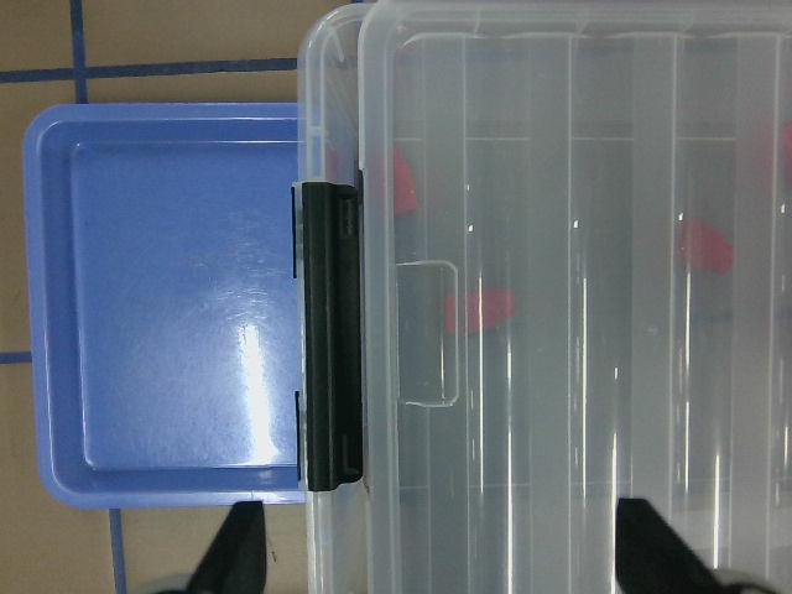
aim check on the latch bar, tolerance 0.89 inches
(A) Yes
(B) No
B
